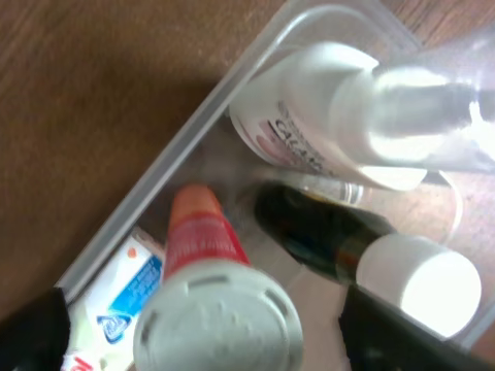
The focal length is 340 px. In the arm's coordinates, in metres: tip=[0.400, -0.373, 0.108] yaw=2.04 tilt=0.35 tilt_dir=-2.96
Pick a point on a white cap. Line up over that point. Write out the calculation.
White cap: at (414, 277)
Spot straight below the gripper: (205, 304)
Gap right in the image ≈ 0.061 m
Gap up in the image ≈ 0.008 m
Image right, in the arm's axes = (cos(yaw), sin(yaw)) = (cos(2.04), sin(2.04)) = (-0.452, 0.892)
Image up, in the arm's axes = (-sin(yaw), cos(yaw)) = (-0.892, -0.452)
Move = gap right × image right + gap up × image up = 0.061 × (-0.452, 0.892) + 0.008 × (-0.892, -0.452) = (-0.035, 0.051) m
Goal = tip + move = (0.400, -0.373) + (-0.035, 0.051) = (0.365, -0.322) m
Length of the move = √((-0.035)² + 0.051²) = 0.062 m
Lined up before moving (within 0.02 m)? 0.062 ≥ 0.02, so no
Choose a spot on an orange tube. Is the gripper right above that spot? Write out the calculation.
Orange tube: at (199, 229)
Spot straight below the gripper: (205, 304)
Gap right in the image ≈ -0.001 m
Gap up in the image ≈ 0.020 m
Image right, in the arm's axes = (cos(yaw), sin(yaw)) = (cos(2.04), sin(2.04)) = (-0.452, 0.892)
Image up, in the arm's axes = (-sin(yaw), cos(yaw)) = (-0.892, -0.452)
Move = gap right × image right + gap up × image up = -0.001 × (-0.452, 0.892) + 0.020 × (-0.892, -0.452) = (-0.017, -0.010) m
Goal = tip + move = (0.400, -0.373) + (-0.017, -0.010) = (0.383, -0.383) m
Length of the move = √((-0.017)² + (-0.010)²) = 0.01972 m
Lined up (within 0.02 m)? 0.01972 < 0.02, so yes
